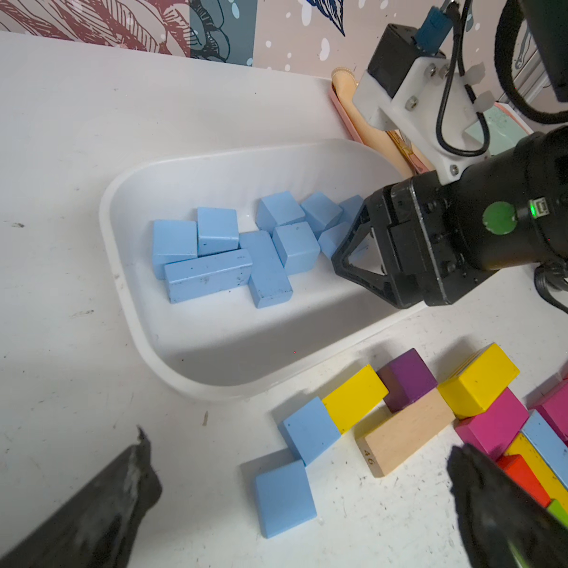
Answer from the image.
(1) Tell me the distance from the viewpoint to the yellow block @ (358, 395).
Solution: 227 mm
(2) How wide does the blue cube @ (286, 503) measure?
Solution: 31 mm
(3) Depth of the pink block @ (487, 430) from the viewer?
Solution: 239 mm
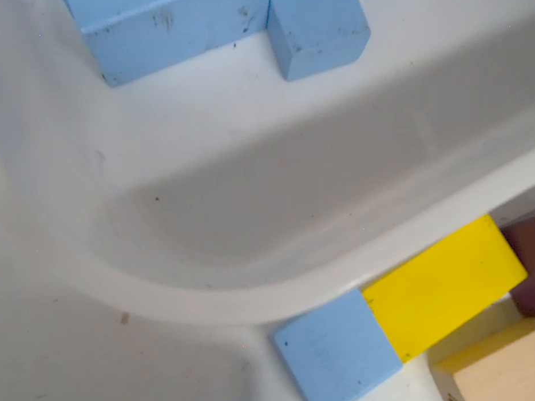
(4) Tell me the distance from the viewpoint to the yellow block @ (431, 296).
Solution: 121 mm
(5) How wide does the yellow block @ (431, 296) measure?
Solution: 24 mm
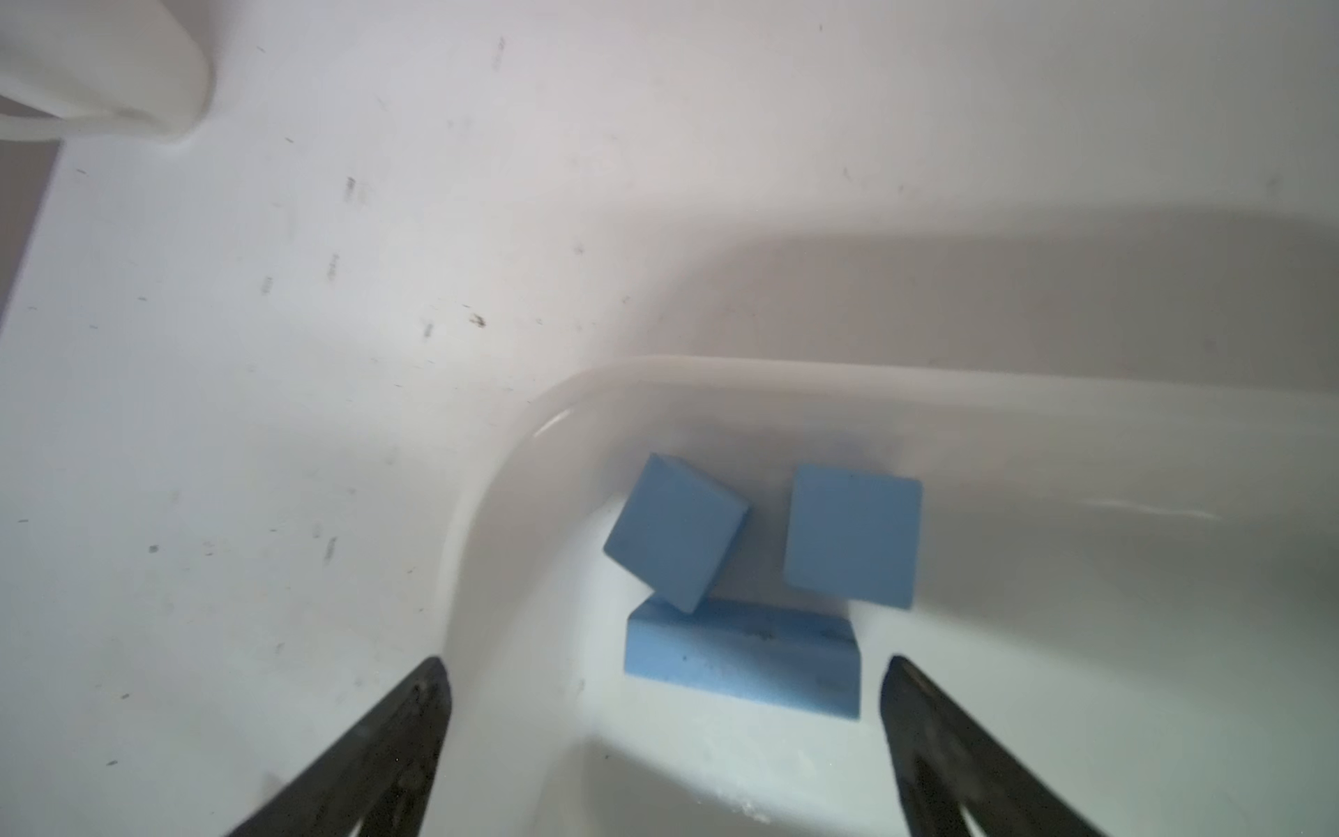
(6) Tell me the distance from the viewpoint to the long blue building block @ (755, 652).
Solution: 119 mm
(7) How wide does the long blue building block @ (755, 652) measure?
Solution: 24 mm
